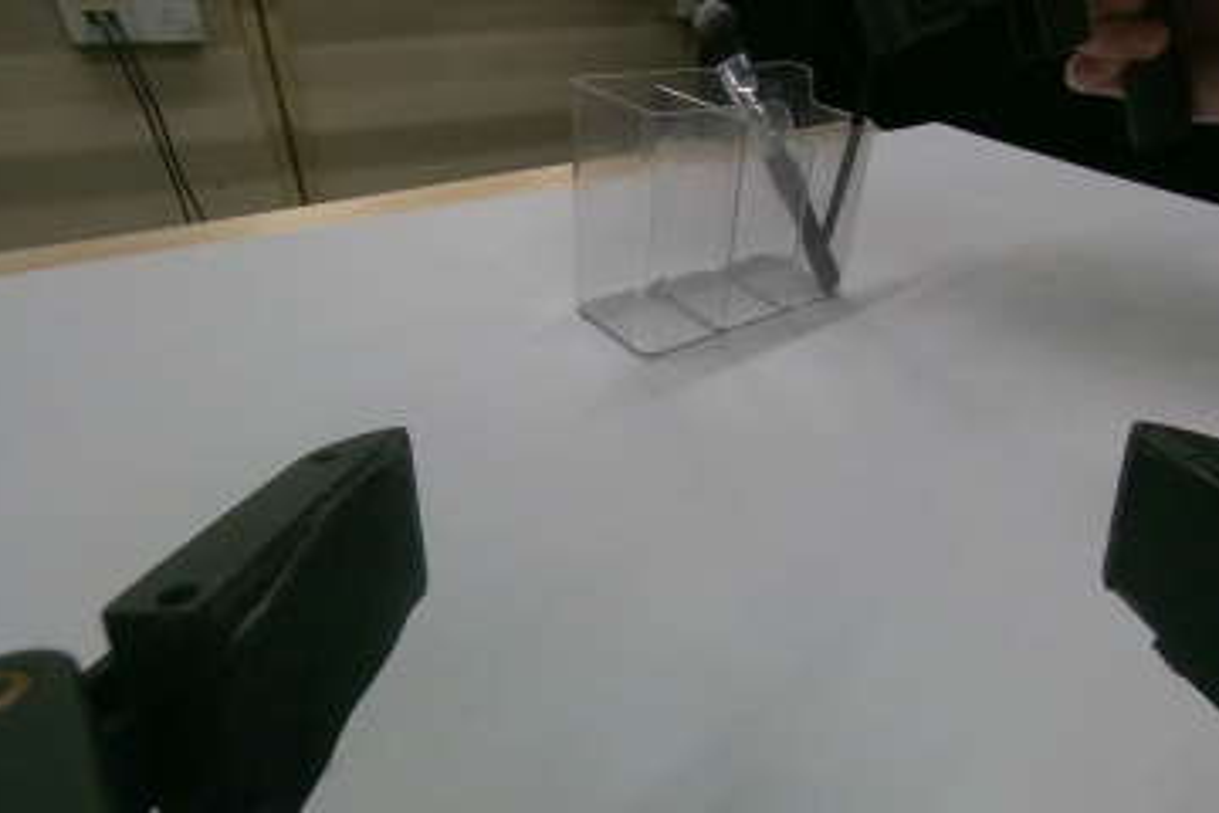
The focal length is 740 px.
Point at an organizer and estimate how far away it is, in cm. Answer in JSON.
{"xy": [719, 181], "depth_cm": 28.4}
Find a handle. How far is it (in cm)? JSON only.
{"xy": [1156, 79], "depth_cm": 32.0}
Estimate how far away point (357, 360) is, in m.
0.29
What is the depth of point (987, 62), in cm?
103.0
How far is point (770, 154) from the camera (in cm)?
29.2
